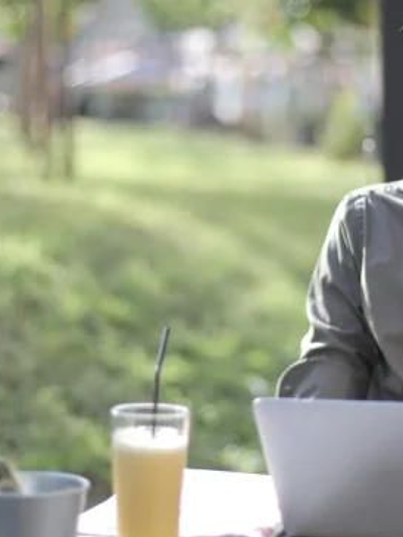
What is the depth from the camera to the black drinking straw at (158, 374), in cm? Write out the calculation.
Edge pixels: (166, 325), (151, 433)
Physical size across the line of sight ≈ 10.8 cm
Size in the image = √((166 − 151)² + (433 − 325)²) = 109 px
Focal length ≈ 1620 px
Depth = focal length × physical size ÷ size in the image = 1620 × 10.8 ÷ 109 = 160.5 cm
